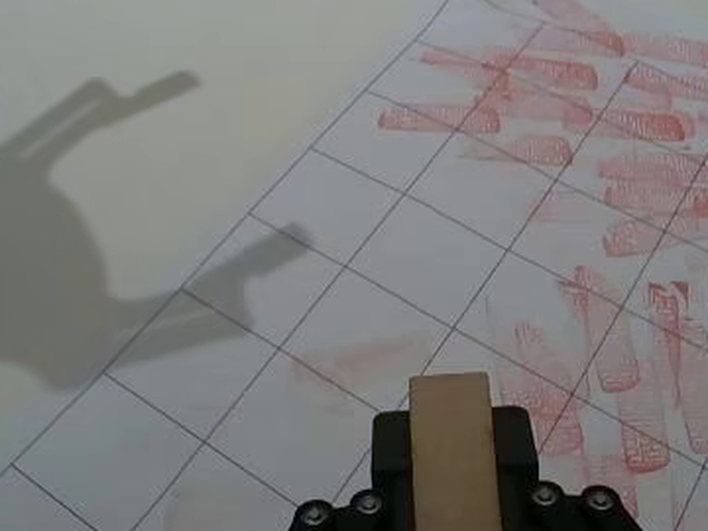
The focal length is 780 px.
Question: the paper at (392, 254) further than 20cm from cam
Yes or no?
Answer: Yes

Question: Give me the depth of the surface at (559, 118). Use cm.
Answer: 26.2

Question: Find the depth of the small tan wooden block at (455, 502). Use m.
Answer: 0.152

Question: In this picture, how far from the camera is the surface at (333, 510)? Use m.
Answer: 0.149

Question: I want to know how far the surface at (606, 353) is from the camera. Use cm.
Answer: 22.0

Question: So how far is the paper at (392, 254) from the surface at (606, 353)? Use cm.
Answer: 7.2

